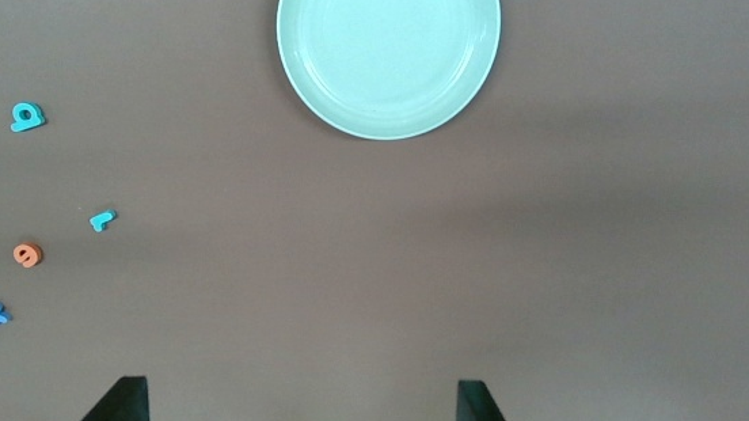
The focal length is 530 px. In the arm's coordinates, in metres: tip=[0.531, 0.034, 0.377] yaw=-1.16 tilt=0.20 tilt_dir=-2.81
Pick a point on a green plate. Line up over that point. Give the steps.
Green plate: at (390, 23)
Going straight down, the gripper lands at: (333, 140)
Offset right in the picture ≈ 0.053 m
Offset up in the picture ≈ 0.110 m
Picture right, in the arm's axes = (cos(yaw), sin(yaw)) = (cos(-1.16), sin(-1.16)) = (0.399, -0.917)
Picture up, in the arm's axes = (-sin(yaw), cos(yaw)) = (0.917, 0.399)
Move = offset right × picture right + offset up × picture up = 0.053 × (0.399, -0.917) + 0.110 × (0.917, 0.399) = (0.122, -0.005) m
Target = tip + move = (0.531, 0.034) + (0.122, -0.005) = (0.653, 0.029) m
Distance to move = √(0.122² + (-0.005)²) = 0.122 m
Lined up before moving (within 0.02 m)? 0.122 ≥ 0.02, so no
